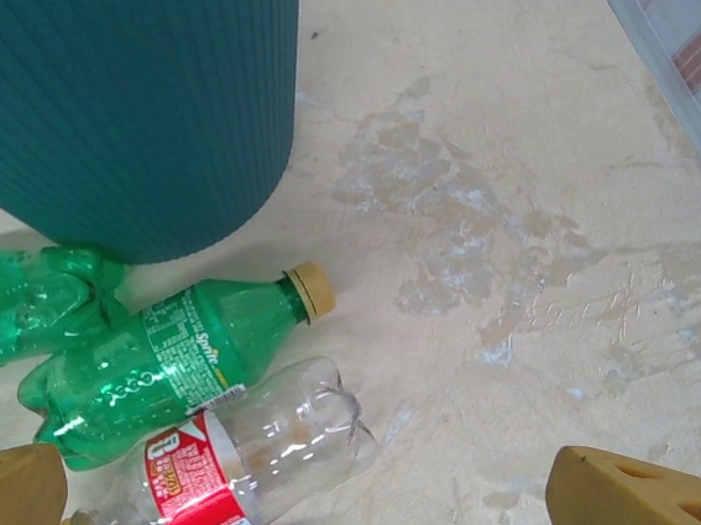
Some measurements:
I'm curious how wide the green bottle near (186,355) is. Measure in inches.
Just about 2 in.
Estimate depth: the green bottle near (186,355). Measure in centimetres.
Around 23 cm.
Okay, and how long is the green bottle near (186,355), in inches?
6 in.
